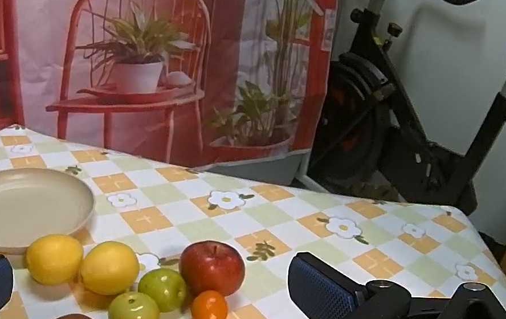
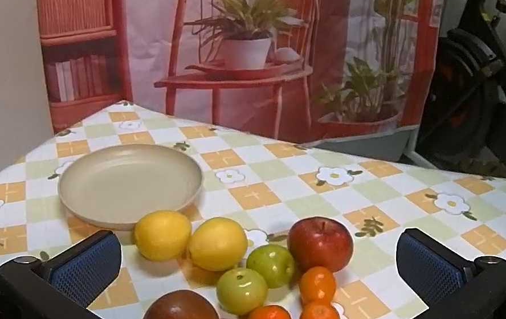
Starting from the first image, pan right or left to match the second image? left
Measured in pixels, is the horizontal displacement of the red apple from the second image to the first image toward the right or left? left
